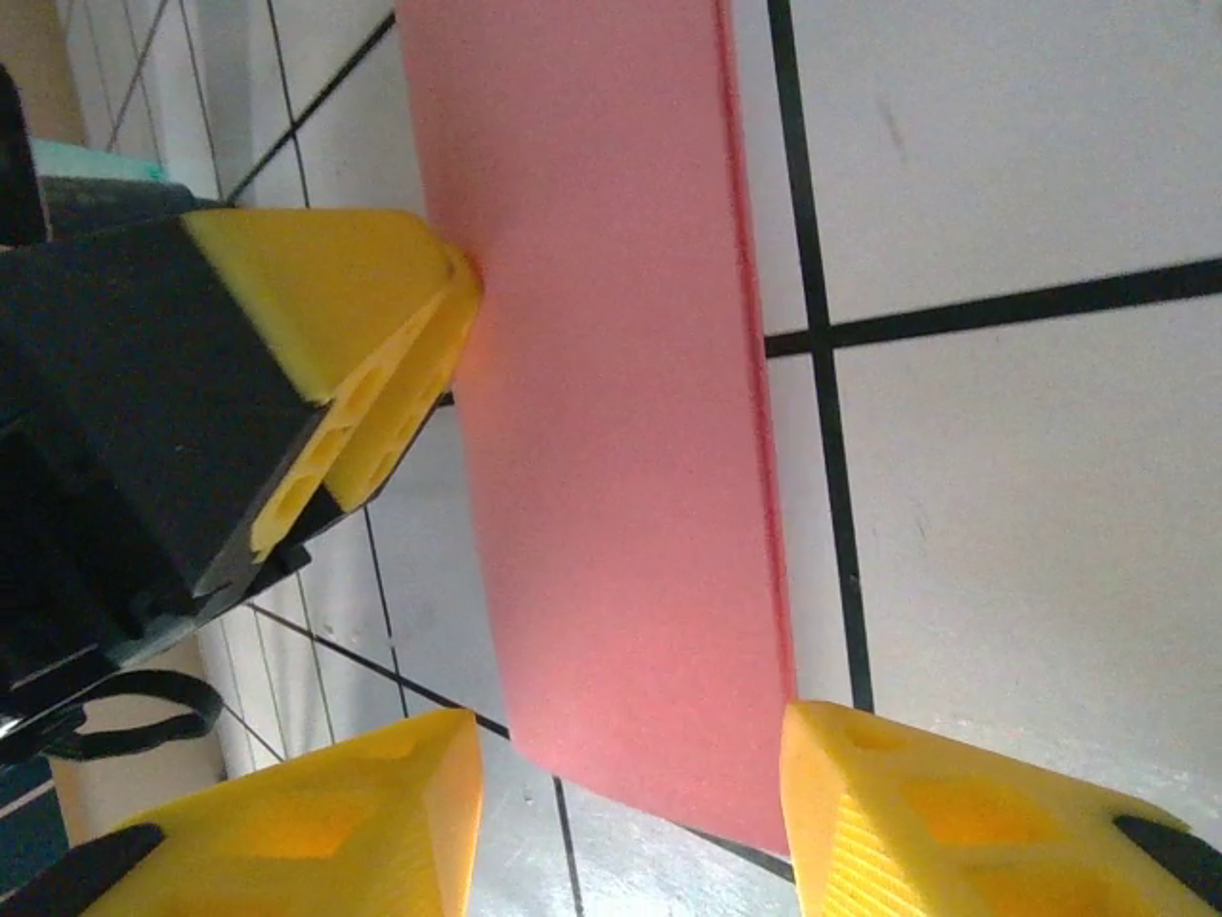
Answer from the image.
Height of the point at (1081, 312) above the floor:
0 mm
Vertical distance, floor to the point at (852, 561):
0 mm
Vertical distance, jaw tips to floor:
49 mm
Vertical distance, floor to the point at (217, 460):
76 mm
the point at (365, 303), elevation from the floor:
50 mm
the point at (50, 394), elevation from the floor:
94 mm
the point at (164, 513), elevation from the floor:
83 mm
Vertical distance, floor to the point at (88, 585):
94 mm
